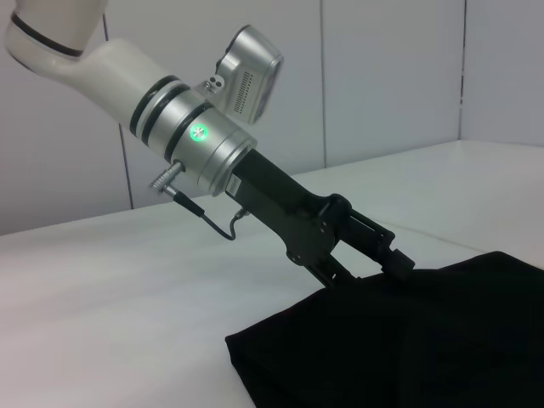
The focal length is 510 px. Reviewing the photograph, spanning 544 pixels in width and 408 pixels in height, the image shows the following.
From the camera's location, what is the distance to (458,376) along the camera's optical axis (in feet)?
1.140

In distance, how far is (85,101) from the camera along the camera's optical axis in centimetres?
79.4

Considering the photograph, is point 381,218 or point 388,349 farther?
point 381,218

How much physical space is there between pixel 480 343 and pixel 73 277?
406 millimetres

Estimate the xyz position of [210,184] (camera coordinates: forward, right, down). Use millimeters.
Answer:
(418, -54, -17)

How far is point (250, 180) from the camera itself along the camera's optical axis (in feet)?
1.349

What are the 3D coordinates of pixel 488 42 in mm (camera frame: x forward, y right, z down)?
(1141, 463, -358)

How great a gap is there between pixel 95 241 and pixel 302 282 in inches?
12.12

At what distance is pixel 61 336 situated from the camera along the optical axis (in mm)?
431

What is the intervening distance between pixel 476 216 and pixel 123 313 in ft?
1.506

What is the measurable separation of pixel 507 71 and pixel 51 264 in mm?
988

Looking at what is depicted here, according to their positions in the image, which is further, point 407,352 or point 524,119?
point 524,119

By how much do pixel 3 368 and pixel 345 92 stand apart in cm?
81.5

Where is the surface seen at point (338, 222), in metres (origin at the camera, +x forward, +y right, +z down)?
(0.407, 0.049, 0.014)

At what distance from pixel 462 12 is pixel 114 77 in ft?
3.206

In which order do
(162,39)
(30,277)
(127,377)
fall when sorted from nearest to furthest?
(127,377) < (30,277) < (162,39)

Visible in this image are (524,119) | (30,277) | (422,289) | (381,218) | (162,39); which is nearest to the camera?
(422,289)

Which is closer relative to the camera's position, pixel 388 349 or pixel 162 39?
pixel 388 349

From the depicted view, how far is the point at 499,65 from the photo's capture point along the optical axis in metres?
1.133

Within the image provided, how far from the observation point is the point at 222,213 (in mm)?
764

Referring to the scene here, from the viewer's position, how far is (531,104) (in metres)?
1.100

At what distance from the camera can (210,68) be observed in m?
0.882

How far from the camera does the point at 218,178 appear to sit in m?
0.414
